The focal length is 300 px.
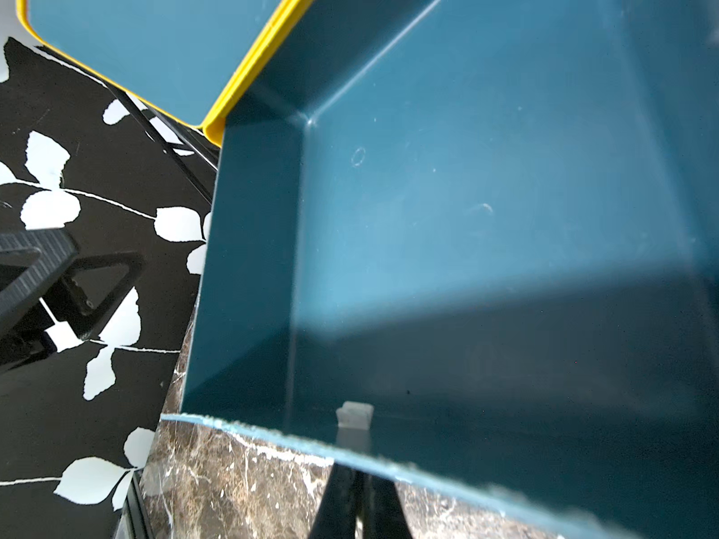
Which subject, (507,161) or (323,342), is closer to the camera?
(507,161)

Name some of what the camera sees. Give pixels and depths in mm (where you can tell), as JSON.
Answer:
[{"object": "drawer", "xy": [248, 261], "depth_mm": 166}, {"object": "white nub", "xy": [354, 416]}]

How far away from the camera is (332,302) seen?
0.163 metres

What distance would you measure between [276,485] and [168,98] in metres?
0.290

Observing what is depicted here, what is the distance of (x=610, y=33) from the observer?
10.1 centimetres

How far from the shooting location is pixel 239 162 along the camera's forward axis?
0.171 metres

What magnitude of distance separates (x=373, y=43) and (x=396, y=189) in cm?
7.8

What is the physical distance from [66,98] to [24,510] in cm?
64.2

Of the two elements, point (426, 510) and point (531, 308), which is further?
point (426, 510)

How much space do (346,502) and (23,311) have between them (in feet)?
0.597

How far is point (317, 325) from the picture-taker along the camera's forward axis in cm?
16.8

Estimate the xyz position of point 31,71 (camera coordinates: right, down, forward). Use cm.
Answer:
(-53.4, -30.1, 49.5)

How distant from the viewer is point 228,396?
150 mm

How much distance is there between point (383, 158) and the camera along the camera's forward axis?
156 millimetres

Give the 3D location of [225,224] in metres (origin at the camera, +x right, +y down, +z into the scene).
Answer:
(-0.071, -0.022, 0.161)

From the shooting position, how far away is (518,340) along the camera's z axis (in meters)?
0.103

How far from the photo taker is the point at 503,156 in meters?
0.116

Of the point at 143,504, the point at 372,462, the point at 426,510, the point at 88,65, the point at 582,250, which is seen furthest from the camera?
the point at 143,504
